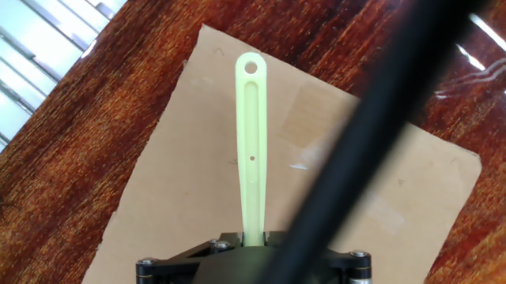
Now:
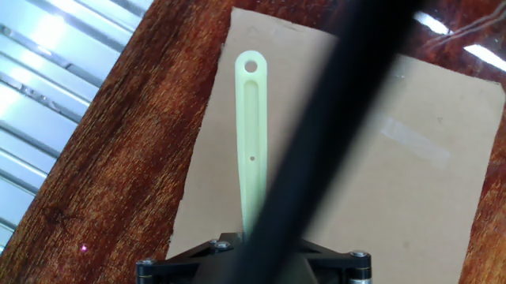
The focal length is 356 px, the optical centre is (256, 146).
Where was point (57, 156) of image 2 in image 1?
[6, 143]
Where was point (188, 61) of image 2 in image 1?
[148, 72]
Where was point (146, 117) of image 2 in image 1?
[96, 121]
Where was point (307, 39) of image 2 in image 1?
[276, 71]
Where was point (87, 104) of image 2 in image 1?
[42, 97]
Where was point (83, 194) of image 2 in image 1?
[24, 185]
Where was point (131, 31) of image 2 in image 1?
[98, 32]
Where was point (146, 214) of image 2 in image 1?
[80, 218]
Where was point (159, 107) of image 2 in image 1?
[111, 113]
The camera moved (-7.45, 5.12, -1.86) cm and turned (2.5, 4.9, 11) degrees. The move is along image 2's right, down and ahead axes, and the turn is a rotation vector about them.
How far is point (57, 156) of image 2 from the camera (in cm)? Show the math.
In image 1: (6, 143)
Lens distortion: small
Without the rotation = (6, 143) rotated by (-2.5, -4.9, -11) degrees = (-37, 213)
Disparity in x = -37 − 57 = -94 px
Pixels from centre = -37 − 256 = -293 px
Depth = (focal length × move right − pixels from centre × move ahead) / disparity = (356 × (-7.45) − (-293) × (-1.86)) / (-94) = (-2652.2 − 544.98) / (-94) = -3197.18 / (-94) = 34.0 cm
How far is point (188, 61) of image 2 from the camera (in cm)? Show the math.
In image 1: (148, 72)
Lens distortion: small
Without the rotation = (148, 72) rotated by (-2.5, -4.9, -11) degrees = (104, 111)
Disparity in x = 104 − 188 = -84 px
Pixels from centre = 104 − 256 = -152 px
Depth = (focal length × move right − pixels from centre × move ahead) / disparity = (356 × (-7.45) − (-152) × (-1.86)) / (-84) = (-2652.2 − 282.72) / (-84) = -2934.92 / (-84) = 34.9 cm
